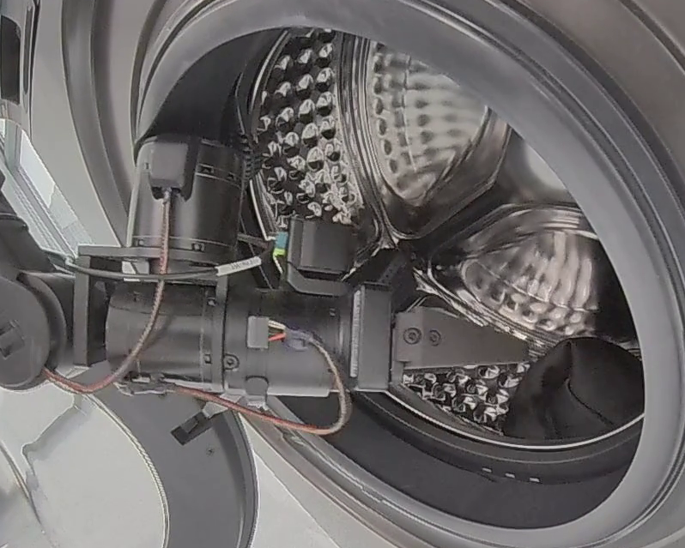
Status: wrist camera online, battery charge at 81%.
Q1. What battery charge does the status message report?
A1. The reported battery charge is 81%.

Q2. Of the spot at (175, 401) and the spot at (610, 121), which is a longer way from the camera?
A2. The spot at (175, 401)

Q3. Please give distance of the spot at (563, 364) from the spot at (88, 432). Roughly is fine.
A3. 38cm

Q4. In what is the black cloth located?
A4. In the metal drum

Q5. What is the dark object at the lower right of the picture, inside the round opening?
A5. It is a piece of black fabric that appears to be a garment.

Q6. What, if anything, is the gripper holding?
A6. Nothing visible

